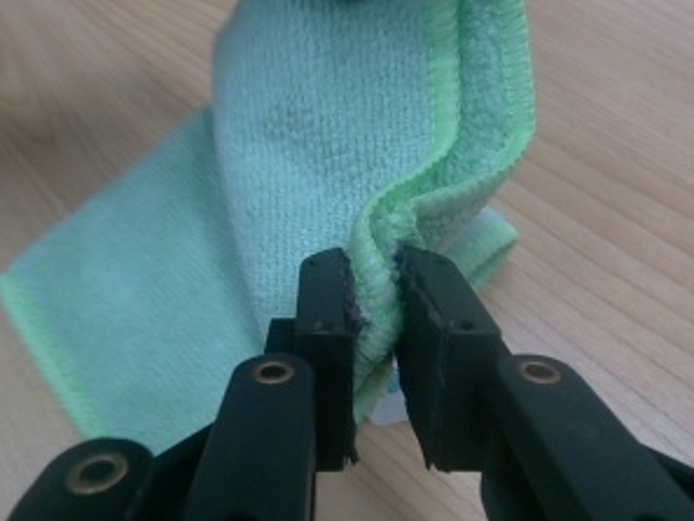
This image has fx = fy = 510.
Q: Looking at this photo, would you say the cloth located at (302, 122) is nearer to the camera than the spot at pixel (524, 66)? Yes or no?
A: no
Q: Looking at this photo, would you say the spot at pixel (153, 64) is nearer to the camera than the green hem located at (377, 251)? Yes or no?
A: no
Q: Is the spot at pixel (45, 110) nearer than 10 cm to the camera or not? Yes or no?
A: no
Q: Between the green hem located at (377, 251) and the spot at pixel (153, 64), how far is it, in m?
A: approx. 0.197 m
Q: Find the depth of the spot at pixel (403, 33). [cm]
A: approx. 10.8 cm
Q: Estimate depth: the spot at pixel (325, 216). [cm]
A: approx. 11.6 cm
